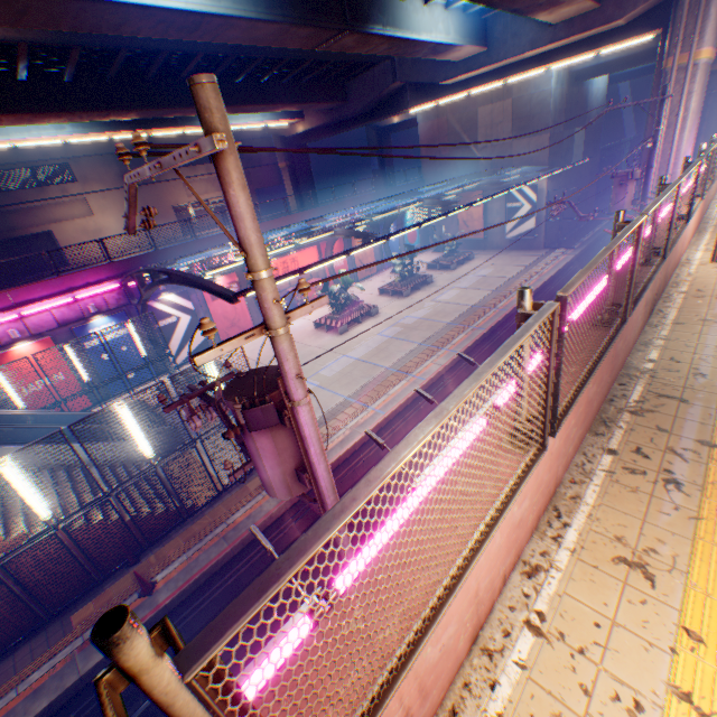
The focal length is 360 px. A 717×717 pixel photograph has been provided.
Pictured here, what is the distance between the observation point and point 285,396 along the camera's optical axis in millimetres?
3951

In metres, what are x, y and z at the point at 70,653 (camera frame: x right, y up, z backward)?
(-7.20, -7.37, -8.95)

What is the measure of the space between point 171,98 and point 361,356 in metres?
17.4

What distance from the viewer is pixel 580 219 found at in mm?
17281

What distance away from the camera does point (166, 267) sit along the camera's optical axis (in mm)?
15406

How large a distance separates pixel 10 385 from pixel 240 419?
54.7ft

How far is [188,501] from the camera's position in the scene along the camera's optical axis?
12.4 metres

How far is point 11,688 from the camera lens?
8.47m

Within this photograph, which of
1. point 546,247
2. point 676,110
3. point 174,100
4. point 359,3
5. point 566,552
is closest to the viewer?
point 566,552

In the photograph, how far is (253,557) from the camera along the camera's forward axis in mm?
11320

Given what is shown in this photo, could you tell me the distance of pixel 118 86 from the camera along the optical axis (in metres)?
17.7

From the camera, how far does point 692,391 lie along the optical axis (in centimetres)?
453

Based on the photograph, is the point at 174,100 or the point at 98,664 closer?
the point at 98,664

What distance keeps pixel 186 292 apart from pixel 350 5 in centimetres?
1668

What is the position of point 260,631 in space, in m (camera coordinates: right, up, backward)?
(-2.67, -7.43, -9.77)

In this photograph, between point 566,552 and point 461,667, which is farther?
point 566,552

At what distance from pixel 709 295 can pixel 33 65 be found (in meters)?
24.6

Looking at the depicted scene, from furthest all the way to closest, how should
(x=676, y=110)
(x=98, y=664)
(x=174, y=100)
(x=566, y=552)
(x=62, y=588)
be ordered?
(x=174, y=100)
(x=676, y=110)
(x=62, y=588)
(x=98, y=664)
(x=566, y=552)

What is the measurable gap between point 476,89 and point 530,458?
1095 inches

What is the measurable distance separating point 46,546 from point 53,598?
1.69 meters

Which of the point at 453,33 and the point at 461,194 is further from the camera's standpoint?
the point at 461,194

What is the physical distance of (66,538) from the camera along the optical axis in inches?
385

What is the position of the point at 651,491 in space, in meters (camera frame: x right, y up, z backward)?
(2.81, -1.28, -3.44)
